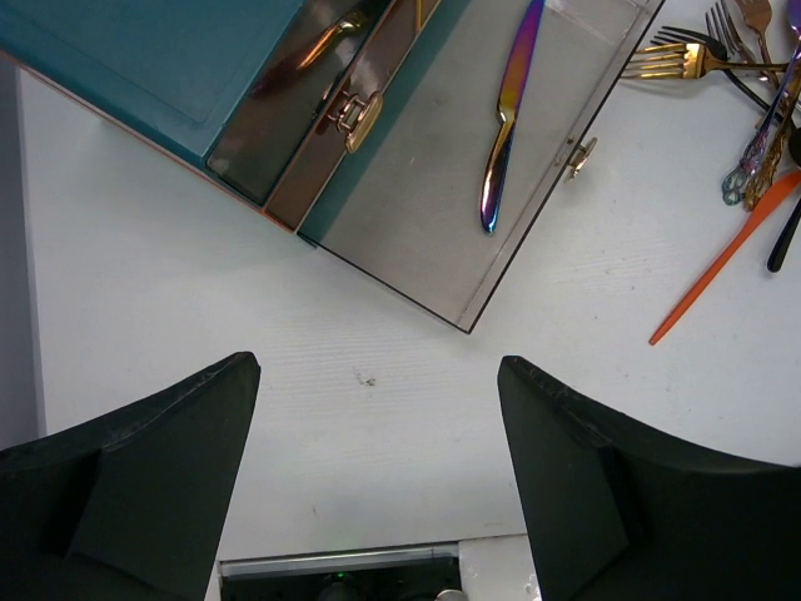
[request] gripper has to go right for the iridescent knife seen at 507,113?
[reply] Yes
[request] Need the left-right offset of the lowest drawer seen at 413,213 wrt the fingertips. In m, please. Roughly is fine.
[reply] Right by 0.02 m
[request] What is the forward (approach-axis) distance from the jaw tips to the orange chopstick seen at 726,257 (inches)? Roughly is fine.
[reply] 8 in
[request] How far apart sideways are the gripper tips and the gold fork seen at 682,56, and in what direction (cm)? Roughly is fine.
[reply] Right by 24 cm
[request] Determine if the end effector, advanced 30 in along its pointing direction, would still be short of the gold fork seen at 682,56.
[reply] No
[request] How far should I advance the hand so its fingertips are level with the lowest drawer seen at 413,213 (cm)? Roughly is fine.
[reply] 24 cm
